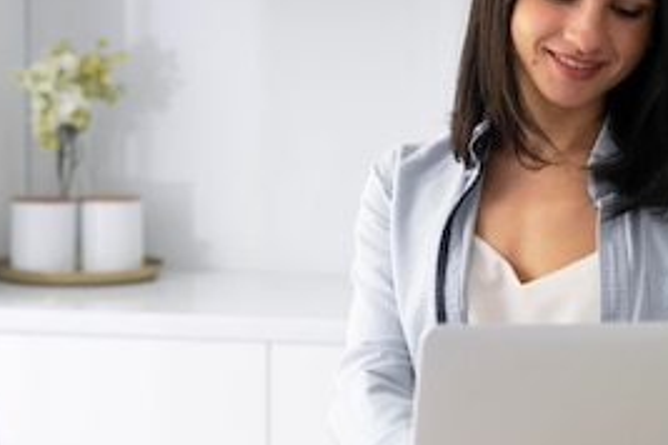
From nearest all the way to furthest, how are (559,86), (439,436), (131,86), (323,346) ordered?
(439,436) < (559,86) < (323,346) < (131,86)

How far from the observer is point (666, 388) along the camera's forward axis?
57.9 inches

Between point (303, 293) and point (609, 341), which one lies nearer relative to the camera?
point (609, 341)

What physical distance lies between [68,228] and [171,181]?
301 millimetres

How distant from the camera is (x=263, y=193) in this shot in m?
3.84

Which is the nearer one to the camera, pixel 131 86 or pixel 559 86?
pixel 559 86

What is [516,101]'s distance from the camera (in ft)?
7.15

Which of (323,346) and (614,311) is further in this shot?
(323,346)

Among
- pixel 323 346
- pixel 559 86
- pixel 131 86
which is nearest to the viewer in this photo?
pixel 559 86

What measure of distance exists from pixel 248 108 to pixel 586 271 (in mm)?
1756

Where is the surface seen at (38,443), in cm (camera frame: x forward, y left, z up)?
(332, 50, -38)

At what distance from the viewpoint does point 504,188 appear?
223 cm

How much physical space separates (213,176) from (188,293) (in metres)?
0.40

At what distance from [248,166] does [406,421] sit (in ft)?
6.33

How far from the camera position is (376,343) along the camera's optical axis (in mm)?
2151

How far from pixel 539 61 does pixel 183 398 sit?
4.52ft

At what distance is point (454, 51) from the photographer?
3.74 metres

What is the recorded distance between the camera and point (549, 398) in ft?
4.78

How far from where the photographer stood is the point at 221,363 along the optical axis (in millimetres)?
3266

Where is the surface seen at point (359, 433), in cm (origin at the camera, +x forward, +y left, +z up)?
(198, -3, -21)

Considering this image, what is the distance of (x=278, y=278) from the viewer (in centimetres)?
376

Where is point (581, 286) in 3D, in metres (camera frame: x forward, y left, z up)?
(2.16, -0.27, -0.07)

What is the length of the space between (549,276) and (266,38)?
1.73 meters
